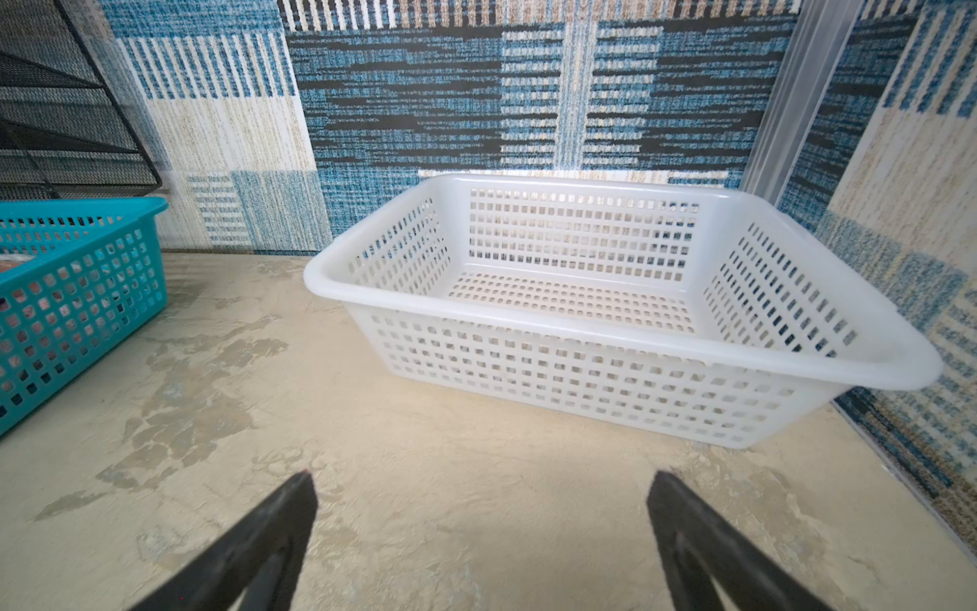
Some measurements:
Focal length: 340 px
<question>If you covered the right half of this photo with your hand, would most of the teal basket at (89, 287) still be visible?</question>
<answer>yes</answer>
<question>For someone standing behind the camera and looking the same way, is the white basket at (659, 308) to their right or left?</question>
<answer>right</answer>
